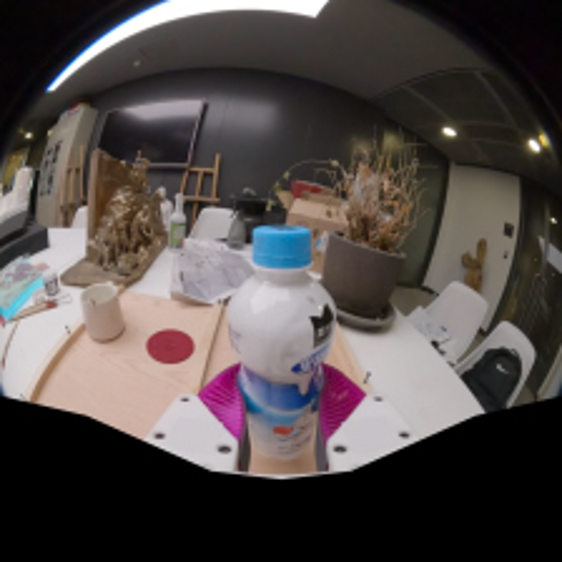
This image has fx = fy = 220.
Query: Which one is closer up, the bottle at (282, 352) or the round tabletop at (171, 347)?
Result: the bottle
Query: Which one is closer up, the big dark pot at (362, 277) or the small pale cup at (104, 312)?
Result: the small pale cup
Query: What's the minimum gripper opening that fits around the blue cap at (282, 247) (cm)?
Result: 1.7cm
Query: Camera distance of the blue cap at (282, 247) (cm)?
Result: 8.9cm
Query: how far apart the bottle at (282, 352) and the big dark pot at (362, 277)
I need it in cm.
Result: 45.2cm
